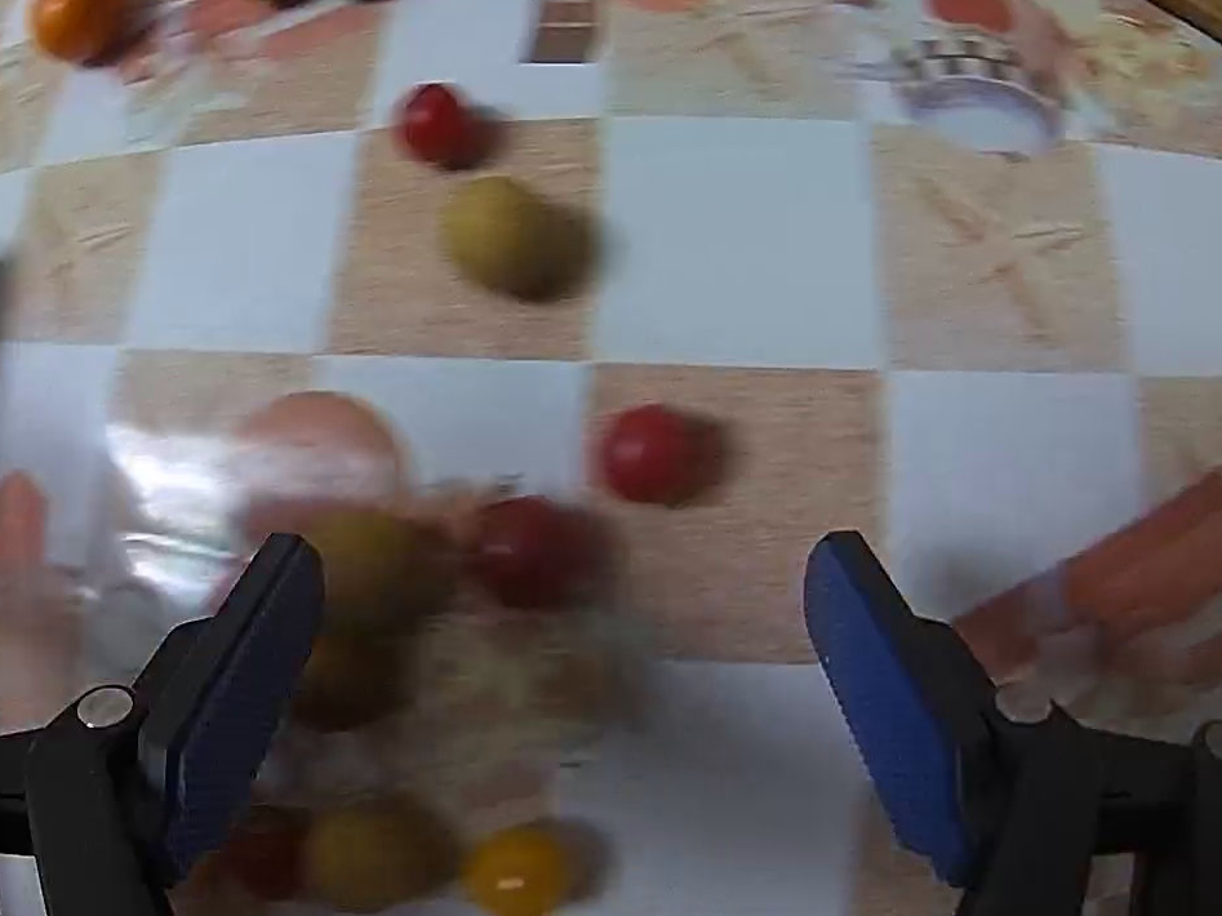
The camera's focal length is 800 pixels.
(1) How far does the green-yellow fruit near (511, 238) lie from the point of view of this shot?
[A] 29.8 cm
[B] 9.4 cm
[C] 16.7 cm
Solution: C
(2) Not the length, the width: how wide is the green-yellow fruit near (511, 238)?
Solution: 2.3 cm.
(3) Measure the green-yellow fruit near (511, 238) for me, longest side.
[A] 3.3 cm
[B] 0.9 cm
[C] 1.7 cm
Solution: A
